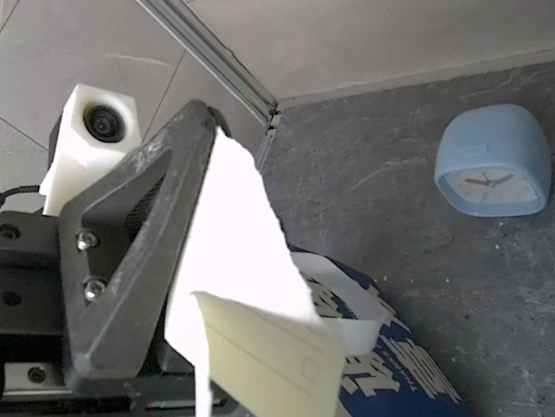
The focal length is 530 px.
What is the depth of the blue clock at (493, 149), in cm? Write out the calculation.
True size: about 10.5 cm
Edge pixels: (493, 106), (493, 217)
Apparent size = 217 - 106 = 111 px
Distance = focal length * true size / apparent size = 530 * 10.5 / 111 = 50.1 cm
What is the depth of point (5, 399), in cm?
16.1
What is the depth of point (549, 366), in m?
0.456
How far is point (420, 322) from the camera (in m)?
0.557
